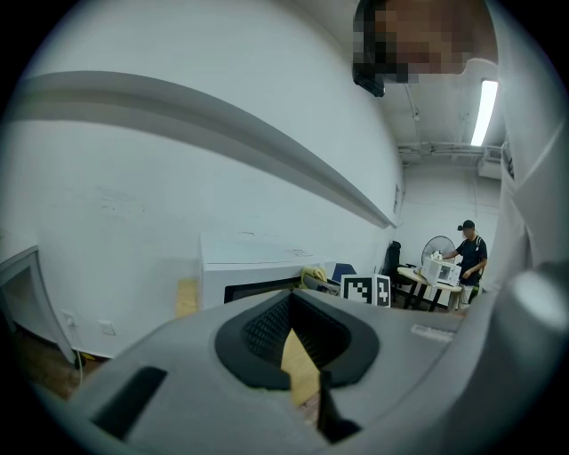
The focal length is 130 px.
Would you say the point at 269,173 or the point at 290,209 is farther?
the point at 290,209

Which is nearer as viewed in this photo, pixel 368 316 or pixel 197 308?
pixel 368 316

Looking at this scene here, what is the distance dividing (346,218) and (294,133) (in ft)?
3.246

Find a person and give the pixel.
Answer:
(469,258)

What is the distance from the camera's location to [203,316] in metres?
0.064

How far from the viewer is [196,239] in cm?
54.0

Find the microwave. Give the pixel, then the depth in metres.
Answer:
[258, 267], 0.280 metres

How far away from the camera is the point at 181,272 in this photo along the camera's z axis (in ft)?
1.665

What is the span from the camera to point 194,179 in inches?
19.55

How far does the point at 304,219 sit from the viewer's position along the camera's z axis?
93.4 cm

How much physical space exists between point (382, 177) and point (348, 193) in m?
0.772

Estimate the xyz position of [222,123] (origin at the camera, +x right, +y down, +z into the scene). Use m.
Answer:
(-0.306, -0.479, 0.508)

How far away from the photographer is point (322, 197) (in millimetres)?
1020

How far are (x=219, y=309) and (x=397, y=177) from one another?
320.9 cm

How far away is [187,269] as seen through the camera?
523 millimetres

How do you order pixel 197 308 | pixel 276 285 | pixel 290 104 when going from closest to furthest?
1. pixel 276 285
2. pixel 197 308
3. pixel 290 104

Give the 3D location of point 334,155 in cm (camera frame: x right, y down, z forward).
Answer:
(30.5, -45.0, 78.7)

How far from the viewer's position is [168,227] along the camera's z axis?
0.459 m

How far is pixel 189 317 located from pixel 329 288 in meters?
0.268

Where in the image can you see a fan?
[439, 248]
